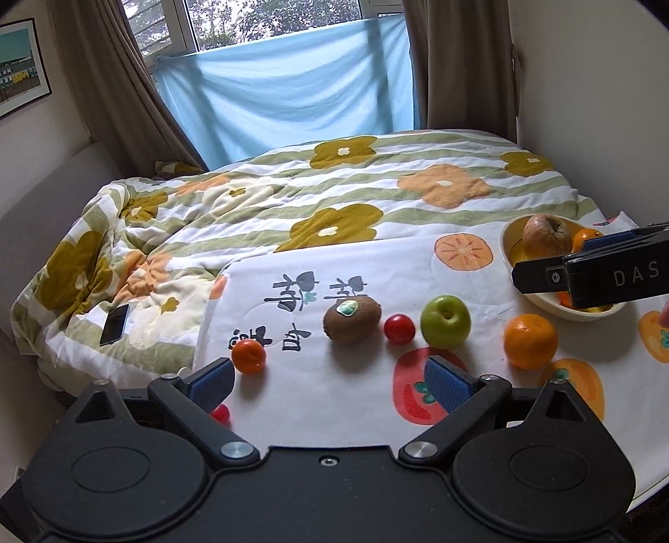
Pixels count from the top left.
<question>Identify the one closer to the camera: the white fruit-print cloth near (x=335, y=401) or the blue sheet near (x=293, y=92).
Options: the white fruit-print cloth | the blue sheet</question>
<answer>the white fruit-print cloth</answer>
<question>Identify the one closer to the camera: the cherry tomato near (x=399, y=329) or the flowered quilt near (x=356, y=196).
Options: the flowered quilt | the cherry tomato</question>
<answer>the cherry tomato</answer>
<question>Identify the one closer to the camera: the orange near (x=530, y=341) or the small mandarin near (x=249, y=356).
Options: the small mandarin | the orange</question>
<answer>the orange</answer>
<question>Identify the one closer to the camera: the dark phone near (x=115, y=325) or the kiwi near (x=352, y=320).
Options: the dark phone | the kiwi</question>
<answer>the kiwi</answer>
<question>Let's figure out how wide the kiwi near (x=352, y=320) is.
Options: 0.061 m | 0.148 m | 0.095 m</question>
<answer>0.061 m</answer>
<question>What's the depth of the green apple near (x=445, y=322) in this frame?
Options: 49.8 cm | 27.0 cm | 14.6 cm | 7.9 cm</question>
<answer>27.0 cm</answer>
